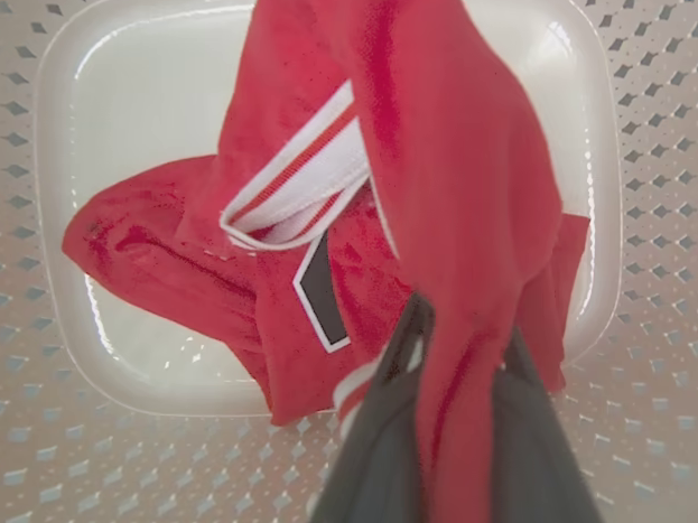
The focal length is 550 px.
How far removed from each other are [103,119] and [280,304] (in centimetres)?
12.3

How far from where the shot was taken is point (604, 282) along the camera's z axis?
0.249m

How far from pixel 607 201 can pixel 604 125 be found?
0.119ft

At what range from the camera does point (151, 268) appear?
0.251 m

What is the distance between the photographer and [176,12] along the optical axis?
26.6 cm

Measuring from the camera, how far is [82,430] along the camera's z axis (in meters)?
0.242

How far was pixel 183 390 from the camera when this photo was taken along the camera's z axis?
0.903ft

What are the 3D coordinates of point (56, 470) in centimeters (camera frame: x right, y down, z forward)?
(-10.2, 7.4, 21.8)

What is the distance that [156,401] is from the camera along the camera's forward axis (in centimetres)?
27.3

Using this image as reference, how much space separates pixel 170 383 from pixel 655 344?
217 millimetres

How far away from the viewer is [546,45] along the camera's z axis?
0.253 m

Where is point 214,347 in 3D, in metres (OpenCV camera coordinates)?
(-0.061, 0.040, 0.275)

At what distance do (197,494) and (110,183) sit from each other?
0.148 metres

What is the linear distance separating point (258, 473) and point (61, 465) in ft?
0.224

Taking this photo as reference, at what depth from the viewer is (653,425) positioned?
0.178m

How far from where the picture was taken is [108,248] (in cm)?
25.4

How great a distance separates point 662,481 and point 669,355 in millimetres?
59

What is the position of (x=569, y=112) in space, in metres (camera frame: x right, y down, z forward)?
(0.106, -0.073, 0.256)
